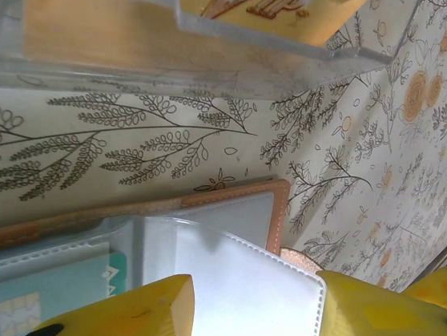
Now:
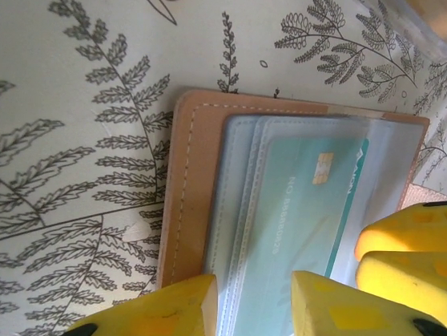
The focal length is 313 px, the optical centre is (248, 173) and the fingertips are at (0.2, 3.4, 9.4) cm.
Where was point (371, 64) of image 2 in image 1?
[127, 144]
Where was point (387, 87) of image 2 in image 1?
[185, 156]
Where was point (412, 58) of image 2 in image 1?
[225, 108]
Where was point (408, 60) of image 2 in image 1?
[217, 113]
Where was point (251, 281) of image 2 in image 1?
out of view
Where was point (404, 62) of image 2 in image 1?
[211, 118]
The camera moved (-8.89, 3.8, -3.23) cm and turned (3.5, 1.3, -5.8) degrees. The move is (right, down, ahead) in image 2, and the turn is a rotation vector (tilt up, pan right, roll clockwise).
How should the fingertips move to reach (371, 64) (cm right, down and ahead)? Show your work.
Match in image 1: (127, 144)
Lens distortion: small
Without the rotation = (127, 144) rotated by (-3.5, -1.3, 5.8) degrees = (122, 151)
Disparity in x = 122 - 371 = -249 px
Pixels from centre = 122 - 248 = -126 px
Depth = (focal length * move right - pixels from centre * move ahead) / disparity = (313 * (-8.89) - (-126) * (-3.23)) / (-249) = (-2782.57 - 406.98) / (-249) = -3189.55 / (-249) = 12.8 cm
Right of the camera = (x - centre x) * depth / focal length = (371 - 248) * 12.8 / 313 = 5.0 cm
Down from the camera = (y - centre y) * depth / focal length = (64 - 173) * 12.8 / 313 = -4.5 cm
From the fingertips = (right, down, depth) - fingertips = (5.0, -4.5, 12.8) - (0.2, 3.4, 9.4) = (4.8, -7.9, 3.4) cm
Between the fingers? no
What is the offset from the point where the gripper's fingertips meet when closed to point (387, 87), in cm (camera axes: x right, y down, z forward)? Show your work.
Match in image 1: (185, 156)
Lens distortion: small
Without the rotation = (185, 156) rotated by (-3.5, -1.3, 5.8) degrees = (179, 168)
Disparity in x = 179 - 387 = -208 px
Pixels from centre = 179 - 248 = -69 px
Depth = (focal length * move right - pixels from centre * move ahead) / disparity = (313 * (-8.89) - (-69) * (-3.23)) / (-208) = (-2782.57 - 222.87) / (-208) = -3005.44 / (-208) = 14.4 cm
Right of the camera = (x - centre x) * depth / focal length = (387 - 248) * 14.4 / 313 = 6.4 cm
Down from the camera = (y - centre y) * depth / focal length = (87 - 173) * 14.4 / 313 = -4.0 cm
From the fingertips = (right, down, depth) - fingertips = (6.4, -4.0, 14.4) - (0.2, 3.4, 9.4) = (6.2, -7.4, 5.0) cm
Between the fingers? no
